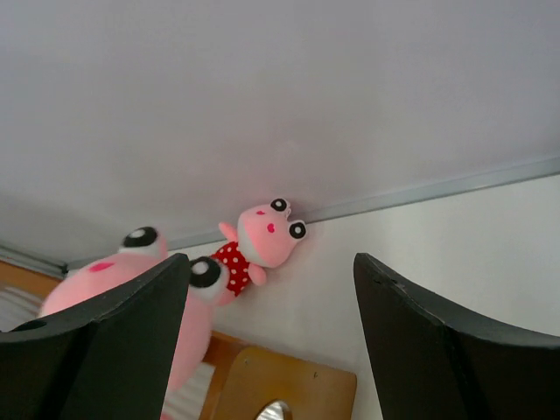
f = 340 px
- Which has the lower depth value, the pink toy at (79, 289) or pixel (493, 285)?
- the pink toy at (79, 289)
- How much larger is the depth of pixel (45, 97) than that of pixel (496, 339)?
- ~13.8 inches
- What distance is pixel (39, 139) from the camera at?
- ~19.0 inches
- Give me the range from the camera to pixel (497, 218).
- ~18.6 inches
